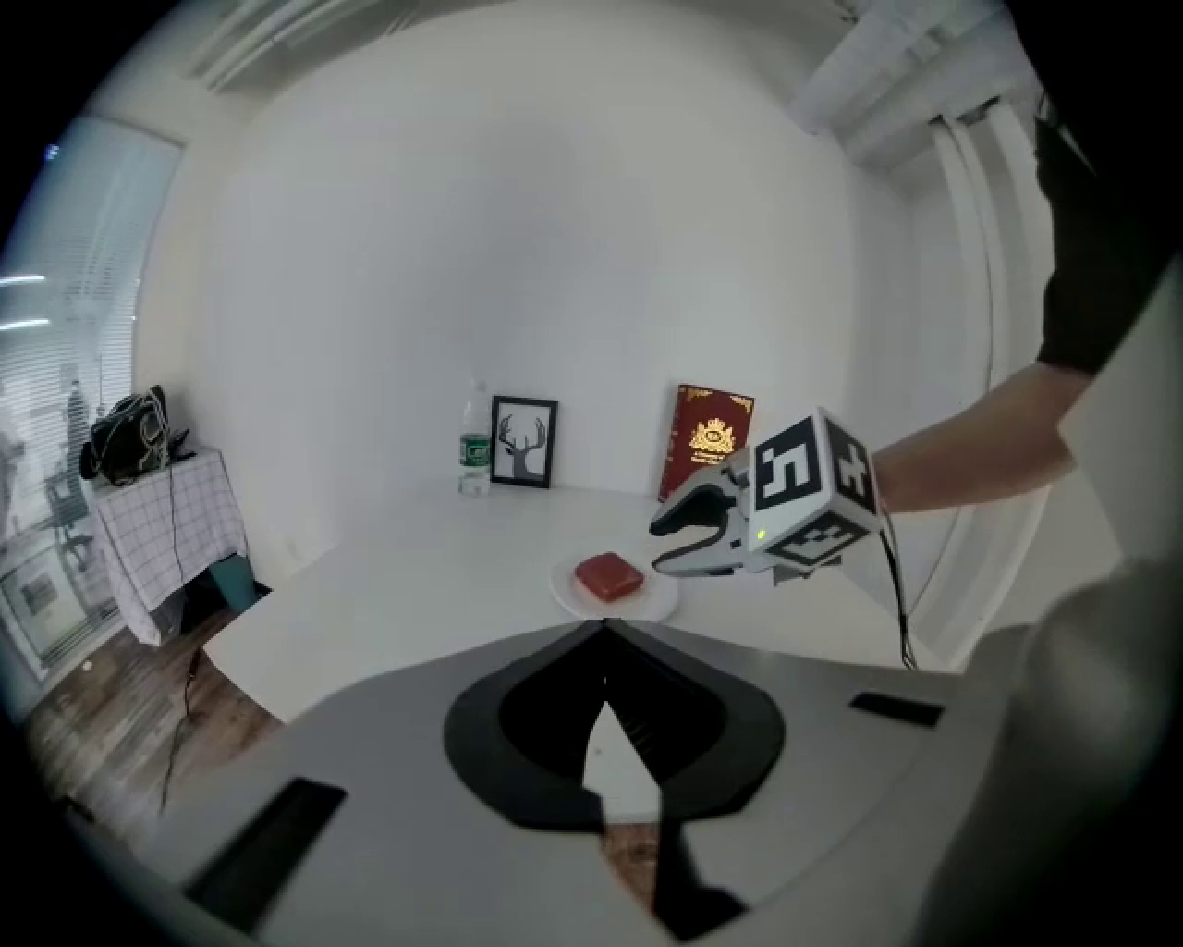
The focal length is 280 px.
The meat at 605,576 is approximately 7 cm in width.
Measured from the camera, the meat at 605,576 is 32 cm away.
